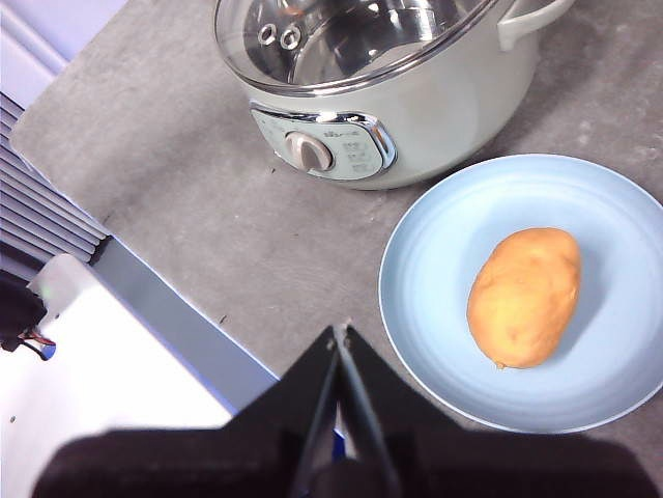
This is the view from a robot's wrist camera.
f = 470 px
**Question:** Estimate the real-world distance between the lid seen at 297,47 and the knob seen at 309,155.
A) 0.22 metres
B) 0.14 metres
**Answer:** B) 0.14 metres

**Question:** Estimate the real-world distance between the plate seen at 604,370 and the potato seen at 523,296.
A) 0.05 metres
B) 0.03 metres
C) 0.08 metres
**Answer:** C) 0.08 metres

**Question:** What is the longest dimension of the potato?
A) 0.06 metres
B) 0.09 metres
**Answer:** B) 0.09 metres

